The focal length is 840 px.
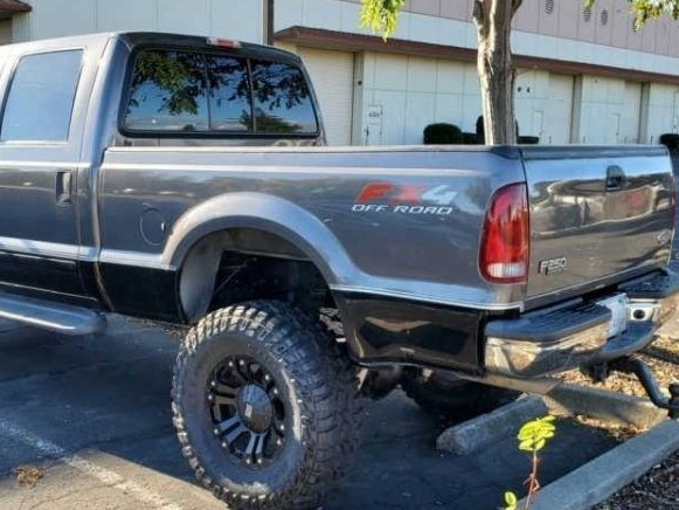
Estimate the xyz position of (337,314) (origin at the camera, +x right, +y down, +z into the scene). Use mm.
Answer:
(-14, 280, 4054)

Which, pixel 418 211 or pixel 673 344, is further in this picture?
pixel 673 344

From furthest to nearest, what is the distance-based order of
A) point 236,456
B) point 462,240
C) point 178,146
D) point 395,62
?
point 395,62 > point 178,146 > point 236,456 > point 462,240

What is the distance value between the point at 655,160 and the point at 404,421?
6.73 ft

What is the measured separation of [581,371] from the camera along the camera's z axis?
3.70 meters

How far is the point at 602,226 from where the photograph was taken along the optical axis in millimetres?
3623

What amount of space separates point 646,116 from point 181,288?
45.4 metres

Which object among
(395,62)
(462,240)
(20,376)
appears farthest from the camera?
(395,62)

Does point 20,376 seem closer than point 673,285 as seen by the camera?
No

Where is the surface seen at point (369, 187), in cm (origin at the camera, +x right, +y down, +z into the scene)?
(12, -26, 328)

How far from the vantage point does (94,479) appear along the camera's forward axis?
13.2ft

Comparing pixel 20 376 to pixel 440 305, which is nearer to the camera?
pixel 440 305

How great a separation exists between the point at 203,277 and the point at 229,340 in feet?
1.69

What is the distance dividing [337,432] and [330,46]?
2364 centimetres

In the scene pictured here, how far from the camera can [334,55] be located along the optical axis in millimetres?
27164

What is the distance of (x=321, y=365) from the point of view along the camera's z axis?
11.5 ft

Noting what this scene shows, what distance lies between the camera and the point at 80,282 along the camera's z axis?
435cm

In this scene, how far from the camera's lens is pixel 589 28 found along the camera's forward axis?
39870 mm

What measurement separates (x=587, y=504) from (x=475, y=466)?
0.77 meters

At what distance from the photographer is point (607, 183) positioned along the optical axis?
142 inches

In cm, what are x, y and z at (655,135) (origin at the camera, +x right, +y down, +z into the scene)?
(1698, -650, 4663)

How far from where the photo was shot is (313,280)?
409cm

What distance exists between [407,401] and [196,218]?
2.27 meters
